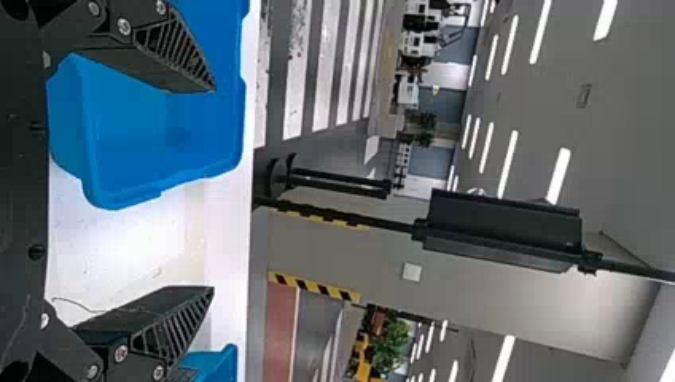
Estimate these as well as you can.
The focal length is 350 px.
Q1. Is the spot at pixel [317, 156] more than 18 feet from where the picture was taken? True or false?
A1. false

Q2. In terms of distance to the camera, which is greater: the spot at pixel [390, 241] or the spot at pixel [292, 163]?
A2. the spot at pixel [292, 163]

Q3. How far are the spot at pixel [390, 241] and the spot at pixel [618, 336] from each other in feet?
A3. 5 feet

Q4. What's the depth of the spot at pixel [634, 350] in this frame in feet?
A4. 7 feet

Q5. The spot at pixel [616, 362]: less than 17 feet from camera? True or false?
A5. true

Q6. How far into the scene is the spot at pixel [618, 336], counting from the camera in feet?
A6. 8 feet

